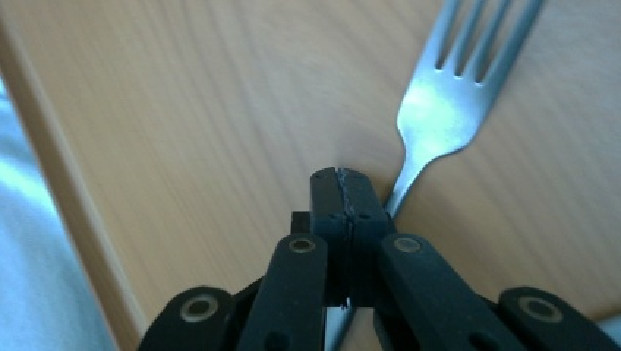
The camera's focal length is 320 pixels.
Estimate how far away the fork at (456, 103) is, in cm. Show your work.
Actual size ~ 2.4 cm
Opposite edges: (411, 81), (483, 116)
Size in the image = sqrt((483 - 411)**2 + (116 - 81)**2) = 80 px
Depth = focal length * actual size / size in the image = 320 * 2.4 / 80 = 9.6 cm
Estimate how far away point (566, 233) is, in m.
0.087
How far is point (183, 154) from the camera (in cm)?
13.8
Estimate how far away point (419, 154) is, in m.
0.100
